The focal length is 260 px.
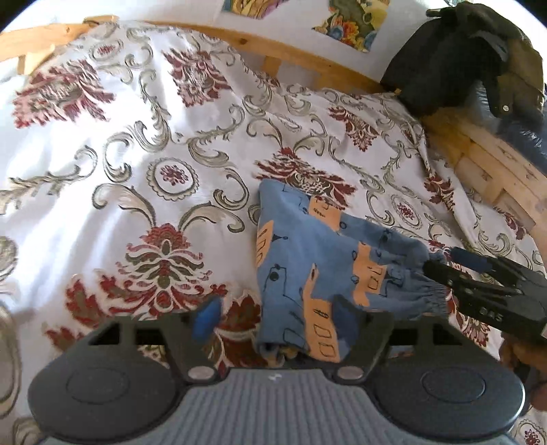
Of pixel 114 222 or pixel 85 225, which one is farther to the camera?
pixel 114 222

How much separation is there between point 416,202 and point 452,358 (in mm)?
480

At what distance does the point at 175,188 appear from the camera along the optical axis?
0.257 metres

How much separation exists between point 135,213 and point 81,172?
0.070 meters

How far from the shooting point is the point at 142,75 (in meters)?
0.308

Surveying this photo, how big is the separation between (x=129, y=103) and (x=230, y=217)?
8.79 inches

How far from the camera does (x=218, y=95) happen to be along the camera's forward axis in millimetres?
409

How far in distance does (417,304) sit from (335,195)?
20.8 centimetres

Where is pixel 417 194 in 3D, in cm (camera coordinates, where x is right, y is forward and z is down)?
(30.9, 48.9, -9.7)

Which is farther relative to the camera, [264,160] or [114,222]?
[264,160]

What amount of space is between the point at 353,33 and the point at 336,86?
0.751 ft

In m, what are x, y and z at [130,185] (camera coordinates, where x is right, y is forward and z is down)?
(-0.150, 0.226, -0.055)

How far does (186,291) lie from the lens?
0.186 metres

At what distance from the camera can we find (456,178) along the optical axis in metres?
0.473

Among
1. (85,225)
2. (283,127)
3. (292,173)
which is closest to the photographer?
(85,225)

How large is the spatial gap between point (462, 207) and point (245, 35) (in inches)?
27.83

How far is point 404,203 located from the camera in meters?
0.449

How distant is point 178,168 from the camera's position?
285 mm

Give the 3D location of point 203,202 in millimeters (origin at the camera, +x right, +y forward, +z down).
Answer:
(-79, 265, -38)

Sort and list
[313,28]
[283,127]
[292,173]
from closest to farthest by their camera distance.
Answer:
[292,173]
[283,127]
[313,28]

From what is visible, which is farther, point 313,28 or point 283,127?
point 313,28

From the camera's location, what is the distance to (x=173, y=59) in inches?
14.00

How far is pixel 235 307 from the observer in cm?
19.0
